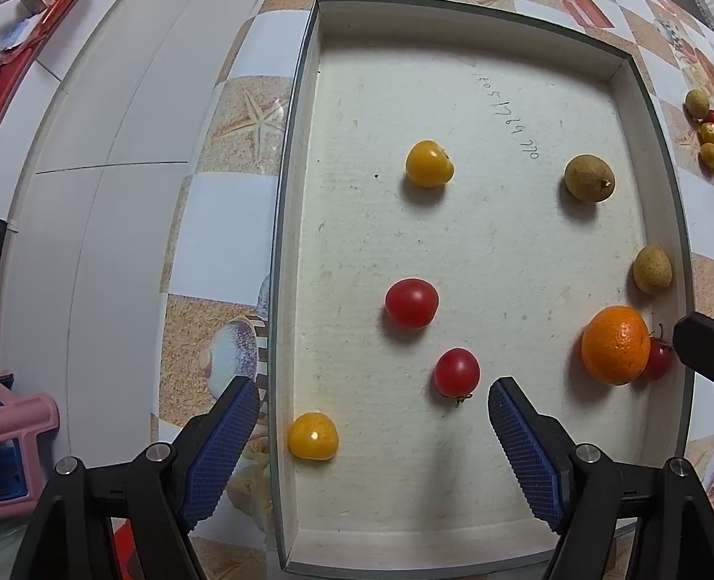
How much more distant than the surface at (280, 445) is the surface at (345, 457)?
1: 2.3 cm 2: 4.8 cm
1: 2.3 cm
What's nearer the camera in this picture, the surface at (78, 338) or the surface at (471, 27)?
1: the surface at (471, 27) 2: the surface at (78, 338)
1: the surface at (471, 27)
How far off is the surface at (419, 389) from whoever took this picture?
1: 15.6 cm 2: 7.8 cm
1: 15.6 cm
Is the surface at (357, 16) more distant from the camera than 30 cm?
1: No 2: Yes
1: No
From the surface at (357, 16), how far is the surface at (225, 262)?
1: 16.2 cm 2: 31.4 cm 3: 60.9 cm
1: 16.2 cm
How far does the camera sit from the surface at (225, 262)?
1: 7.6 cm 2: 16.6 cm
2: 16.6 cm
